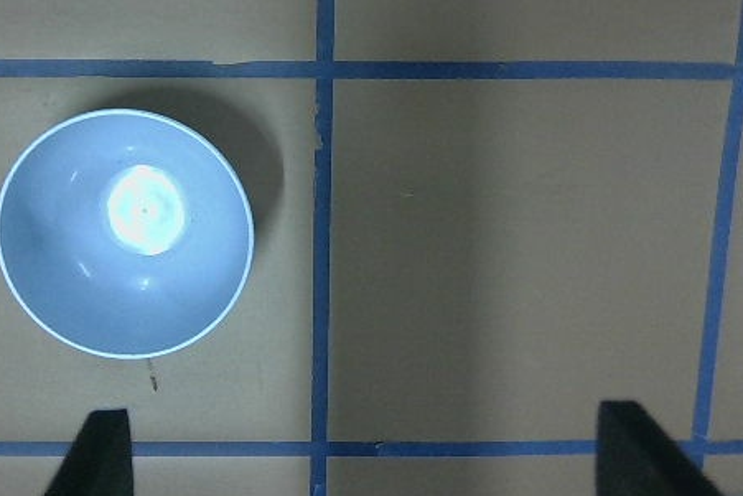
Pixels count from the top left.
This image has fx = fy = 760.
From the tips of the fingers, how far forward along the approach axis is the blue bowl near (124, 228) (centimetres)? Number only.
29.0
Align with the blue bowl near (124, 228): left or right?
left
